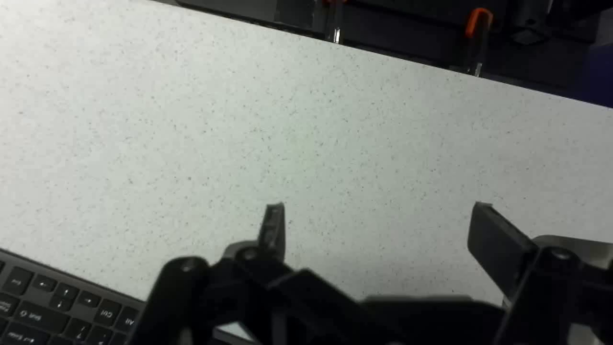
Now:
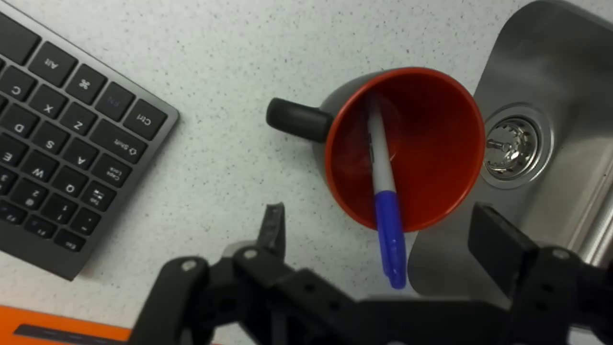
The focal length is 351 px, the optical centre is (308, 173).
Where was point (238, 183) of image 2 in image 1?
out of view
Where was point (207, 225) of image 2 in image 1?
out of view
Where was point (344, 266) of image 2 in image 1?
out of view
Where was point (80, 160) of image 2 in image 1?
out of view
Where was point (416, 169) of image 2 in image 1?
out of view
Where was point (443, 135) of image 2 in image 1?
out of view
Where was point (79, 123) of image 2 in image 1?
out of view
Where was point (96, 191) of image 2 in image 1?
out of view
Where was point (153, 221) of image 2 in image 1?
out of view
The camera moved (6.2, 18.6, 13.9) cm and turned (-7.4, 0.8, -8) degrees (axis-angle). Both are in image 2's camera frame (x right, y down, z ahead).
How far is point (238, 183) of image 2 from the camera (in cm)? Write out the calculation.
Match in image 1: out of view, so can't triangulate
Estimated depth ≈ 25.9 cm
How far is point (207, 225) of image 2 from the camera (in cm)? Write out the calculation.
Match in image 1: out of view, so can't triangulate
Estimated depth ≈ 26.3 cm
